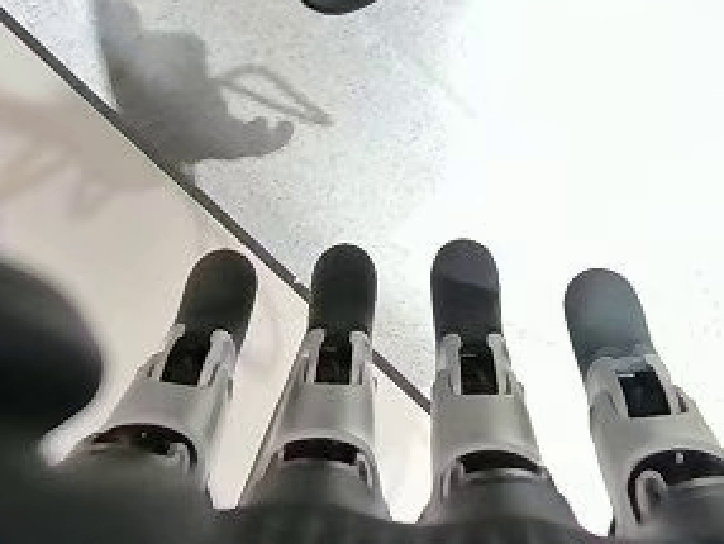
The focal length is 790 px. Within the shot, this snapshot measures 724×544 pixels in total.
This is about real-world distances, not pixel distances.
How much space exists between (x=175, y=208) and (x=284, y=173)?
127 millimetres

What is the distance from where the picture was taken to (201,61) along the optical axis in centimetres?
54.7

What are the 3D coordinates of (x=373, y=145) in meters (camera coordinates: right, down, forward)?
(0.008, -0.091, 0.562)

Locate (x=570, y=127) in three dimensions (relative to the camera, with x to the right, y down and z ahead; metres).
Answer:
(0.147, -0.103, 0.564)

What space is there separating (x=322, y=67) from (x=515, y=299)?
8.59 inches

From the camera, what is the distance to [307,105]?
55.5 centimetres

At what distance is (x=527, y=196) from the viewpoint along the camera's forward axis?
57.3cm

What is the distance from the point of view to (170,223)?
16.88 inches

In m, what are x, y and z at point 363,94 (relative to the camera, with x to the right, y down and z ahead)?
(0.001, -0.126, 0.555)

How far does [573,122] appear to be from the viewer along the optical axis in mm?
563

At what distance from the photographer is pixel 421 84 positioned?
555 mm

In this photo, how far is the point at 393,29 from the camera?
1.794 ft

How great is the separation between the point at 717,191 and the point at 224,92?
35.6 centimetres

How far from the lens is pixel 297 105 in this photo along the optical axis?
1.820ft

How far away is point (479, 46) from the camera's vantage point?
1.806 ft

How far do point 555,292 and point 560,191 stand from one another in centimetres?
7.4

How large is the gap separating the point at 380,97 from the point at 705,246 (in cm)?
25.7
